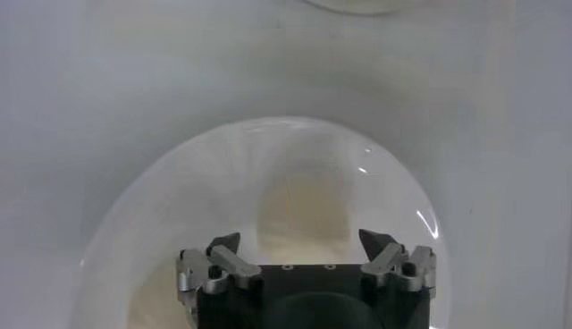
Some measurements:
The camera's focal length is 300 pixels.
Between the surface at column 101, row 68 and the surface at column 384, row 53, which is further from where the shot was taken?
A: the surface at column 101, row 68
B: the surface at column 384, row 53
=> B
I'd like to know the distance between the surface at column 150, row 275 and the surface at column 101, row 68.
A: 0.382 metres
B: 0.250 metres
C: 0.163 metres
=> C
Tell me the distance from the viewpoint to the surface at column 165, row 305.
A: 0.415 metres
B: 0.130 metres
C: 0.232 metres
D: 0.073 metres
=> C
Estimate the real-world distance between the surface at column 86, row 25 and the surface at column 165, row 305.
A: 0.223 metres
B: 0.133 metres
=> A
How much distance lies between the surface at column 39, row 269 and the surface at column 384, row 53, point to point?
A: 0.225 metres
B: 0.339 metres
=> B
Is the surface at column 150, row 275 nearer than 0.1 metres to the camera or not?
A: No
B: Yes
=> A
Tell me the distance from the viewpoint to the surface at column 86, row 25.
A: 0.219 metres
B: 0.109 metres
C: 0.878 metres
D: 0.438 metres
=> A
